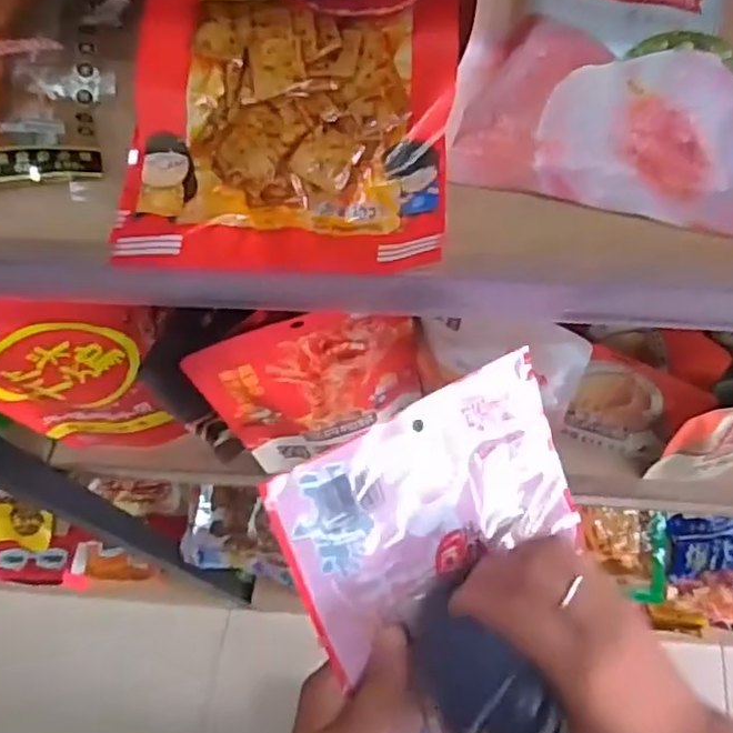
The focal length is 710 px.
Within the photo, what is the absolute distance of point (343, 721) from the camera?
14.10 inches

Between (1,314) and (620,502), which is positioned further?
(620,502)

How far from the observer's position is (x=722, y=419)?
490mm

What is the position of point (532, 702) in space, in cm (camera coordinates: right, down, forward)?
(7.6, 15.0, 32.1)

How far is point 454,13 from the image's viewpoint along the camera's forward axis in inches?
13.70

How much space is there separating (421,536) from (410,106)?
22.0cm

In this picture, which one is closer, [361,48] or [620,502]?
[361,48]

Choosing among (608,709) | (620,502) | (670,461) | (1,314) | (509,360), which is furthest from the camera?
(620,502)

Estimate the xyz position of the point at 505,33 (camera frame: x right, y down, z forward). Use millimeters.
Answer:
(75, -177, 364)

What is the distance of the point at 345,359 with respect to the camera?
53.8cm

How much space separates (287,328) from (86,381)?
18.2cm

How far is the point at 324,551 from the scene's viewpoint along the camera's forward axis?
347mm

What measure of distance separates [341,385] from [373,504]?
0.209 meters

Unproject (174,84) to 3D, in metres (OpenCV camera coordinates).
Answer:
(-0.097, -0.146, 0.377)

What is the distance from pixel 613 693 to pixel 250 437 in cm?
36.0

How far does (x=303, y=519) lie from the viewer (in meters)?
0.341

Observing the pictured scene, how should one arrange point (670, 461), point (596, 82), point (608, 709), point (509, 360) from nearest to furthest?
point (608, 709) < point (596, 82) < point (509, 360) < point (670, 461)

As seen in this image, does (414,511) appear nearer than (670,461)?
Yes

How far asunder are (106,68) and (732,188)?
34.3 centimetres

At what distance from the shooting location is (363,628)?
36.6 cm

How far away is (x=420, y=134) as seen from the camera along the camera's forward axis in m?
0.357

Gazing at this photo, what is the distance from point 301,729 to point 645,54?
0.373 m

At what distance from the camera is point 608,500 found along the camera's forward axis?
64.0 cm
